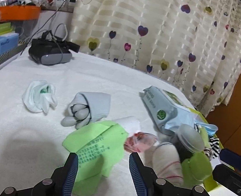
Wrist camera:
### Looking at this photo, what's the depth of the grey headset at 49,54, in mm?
about 348 mm

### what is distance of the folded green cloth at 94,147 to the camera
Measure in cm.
about 16.7 cm

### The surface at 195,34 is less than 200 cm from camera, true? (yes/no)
yes

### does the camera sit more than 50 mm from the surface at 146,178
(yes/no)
yes

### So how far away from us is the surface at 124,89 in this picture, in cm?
about 40.1 cm

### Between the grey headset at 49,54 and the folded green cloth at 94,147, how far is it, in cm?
about 32.1 cm

